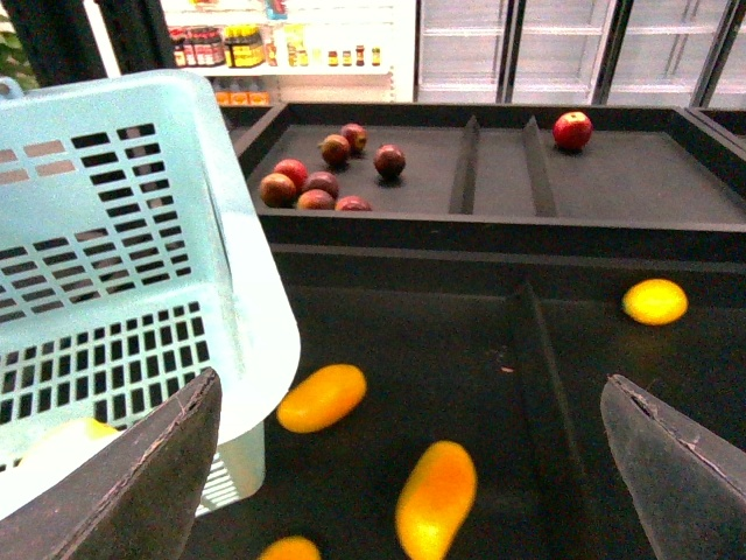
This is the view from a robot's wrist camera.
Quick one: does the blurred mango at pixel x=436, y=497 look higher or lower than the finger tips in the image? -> lower
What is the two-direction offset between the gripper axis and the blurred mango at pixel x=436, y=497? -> right 52 millimetres / down 331 millimetres
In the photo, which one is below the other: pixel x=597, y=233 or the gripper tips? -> the gripper tips
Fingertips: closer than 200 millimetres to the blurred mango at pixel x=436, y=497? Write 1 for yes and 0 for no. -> 0
